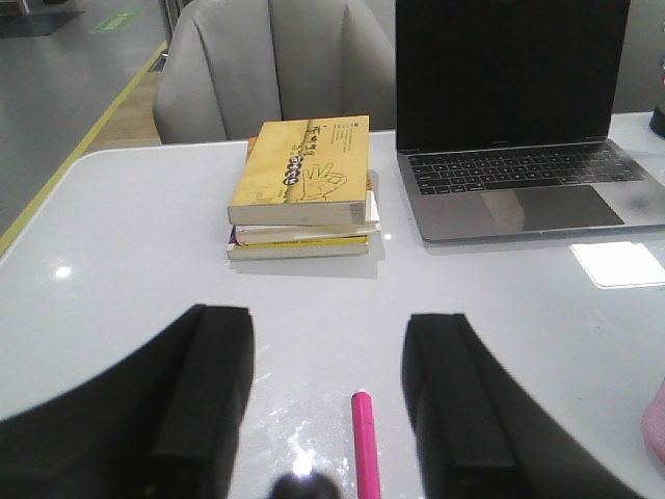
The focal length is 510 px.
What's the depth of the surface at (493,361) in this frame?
I'd say 91 mm.

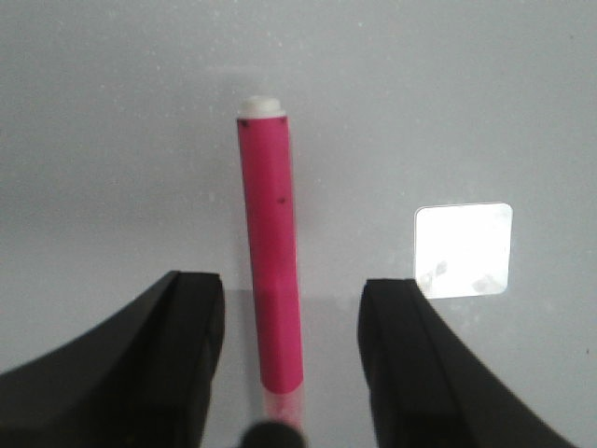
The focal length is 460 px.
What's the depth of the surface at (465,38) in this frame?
I'd say 148 mm.

